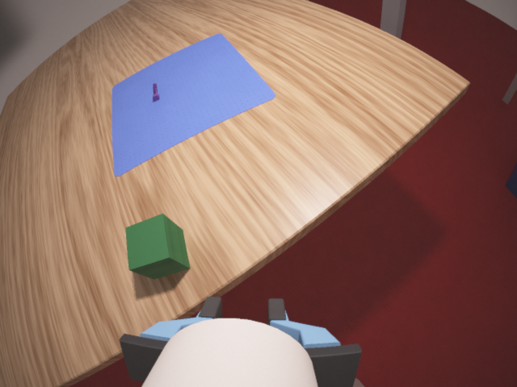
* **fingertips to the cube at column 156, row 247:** Left by 0.096m / up by 0.007m / forward by 0.105m.
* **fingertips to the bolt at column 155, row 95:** Left by 0.184m / up by 0.224m / forward by 0.300m.
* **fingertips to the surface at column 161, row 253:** Left by 0.088m / up by 0.003m / forward by 0.101m.
